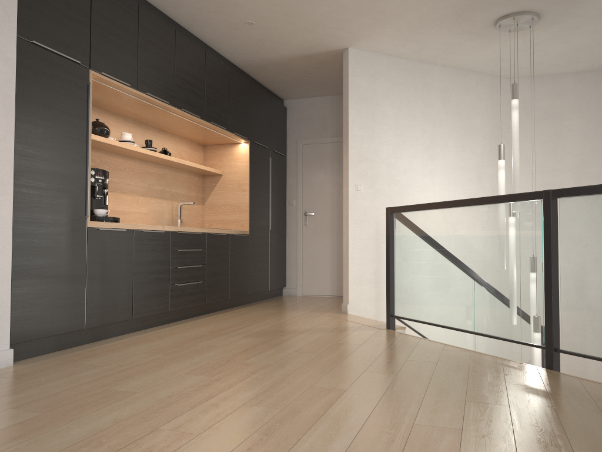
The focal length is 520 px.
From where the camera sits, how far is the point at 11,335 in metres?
2.98

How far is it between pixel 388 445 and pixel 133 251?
2.79m

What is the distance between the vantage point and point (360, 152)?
5.34 metres

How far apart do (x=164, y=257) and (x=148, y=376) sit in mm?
1813

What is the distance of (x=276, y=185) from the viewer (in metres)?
6.82

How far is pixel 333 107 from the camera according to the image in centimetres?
702

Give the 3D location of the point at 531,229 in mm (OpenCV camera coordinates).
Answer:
(1350, 19, 3051)

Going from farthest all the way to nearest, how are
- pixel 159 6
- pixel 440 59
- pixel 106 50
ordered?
pixel 440 59 → pixel 159 6 → pixel 106 50

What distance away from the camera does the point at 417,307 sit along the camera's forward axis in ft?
13.1

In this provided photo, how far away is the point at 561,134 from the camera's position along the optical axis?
6085 millimetres

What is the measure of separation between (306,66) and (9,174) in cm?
369

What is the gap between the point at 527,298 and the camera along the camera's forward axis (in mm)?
3070

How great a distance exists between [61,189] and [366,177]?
118 inches

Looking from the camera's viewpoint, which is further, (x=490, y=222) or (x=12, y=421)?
(x=490, y=222)

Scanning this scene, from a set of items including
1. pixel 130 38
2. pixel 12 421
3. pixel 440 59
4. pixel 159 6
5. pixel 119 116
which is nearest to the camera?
pixel 12 421

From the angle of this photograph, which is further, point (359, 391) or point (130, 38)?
point (130, 38)

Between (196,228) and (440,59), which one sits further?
(440,59)

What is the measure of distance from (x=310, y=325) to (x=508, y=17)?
10.4ft

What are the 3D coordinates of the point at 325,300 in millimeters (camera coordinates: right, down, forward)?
(304, 926, 6489)

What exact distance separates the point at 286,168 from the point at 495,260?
4264 mm

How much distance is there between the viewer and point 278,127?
6941 mm

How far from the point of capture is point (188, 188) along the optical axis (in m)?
5.90

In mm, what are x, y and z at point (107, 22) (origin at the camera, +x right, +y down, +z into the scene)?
(-1399, -1472, 3778)
